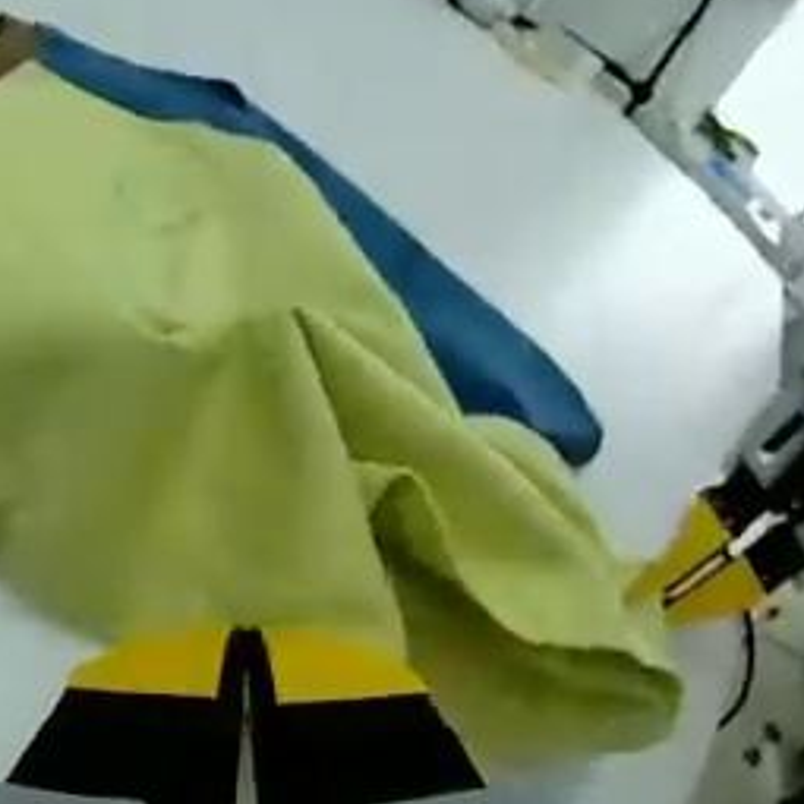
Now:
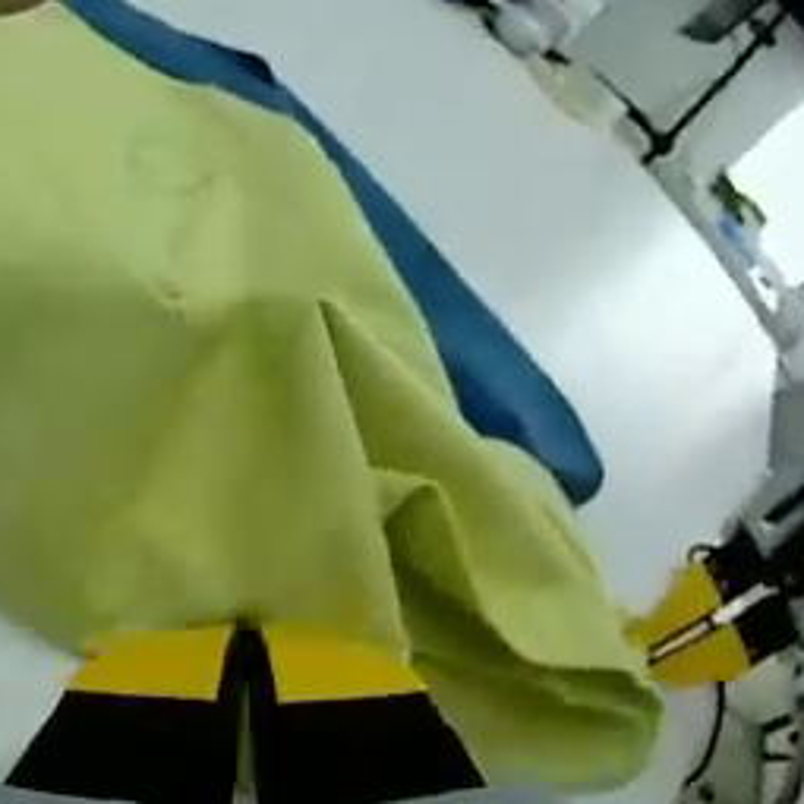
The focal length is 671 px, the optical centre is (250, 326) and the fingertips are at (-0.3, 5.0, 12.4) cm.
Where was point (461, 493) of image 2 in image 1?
[445, 481]
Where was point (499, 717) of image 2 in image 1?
[507, 693]
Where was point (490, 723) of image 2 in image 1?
[500, 698]
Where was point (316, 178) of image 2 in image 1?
[292, 192]
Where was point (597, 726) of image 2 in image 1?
[607, 702]
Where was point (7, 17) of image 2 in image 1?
out of view
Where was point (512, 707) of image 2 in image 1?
[518, 684]
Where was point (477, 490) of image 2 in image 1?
[462, 476]
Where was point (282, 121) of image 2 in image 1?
[256, 144]
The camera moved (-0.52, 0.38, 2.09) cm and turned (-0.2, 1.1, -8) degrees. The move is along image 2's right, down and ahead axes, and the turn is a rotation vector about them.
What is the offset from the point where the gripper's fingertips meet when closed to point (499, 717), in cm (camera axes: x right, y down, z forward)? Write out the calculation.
Match in image 1: (507, 693)
Lens distortion: too large to triangulate
Depth by eye ≈ 14.1 cm
Right of the camera ≈ 6.3 cm
Down from the camera ≈ 9.9 cm
Offset = (right, down, depth) - fingertips = (6.3, 9.9, 14.1) - (-0.3, 5.0, 12.4) = (6.6, 4.9, 1.7) cm
Would the fingertips close on that exact spot? no
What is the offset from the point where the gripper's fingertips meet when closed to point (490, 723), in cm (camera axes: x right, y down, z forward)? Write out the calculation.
Match in image 1: (500, 698)
Lens distortion: too large to triangulate
Depth by eye ≈ 14.0 cm
Right of the camera ≈ 6.1 cm
Down from the camera ≈ 10.0 cm
Offset = (right, down, depth) - fingertips = (6.1, 10.0, 14.0) - (-0.3, 5.0, 12.4) = (6.4, 5.0, 1.6) cm
Would the fingertips close on that exact spot? no
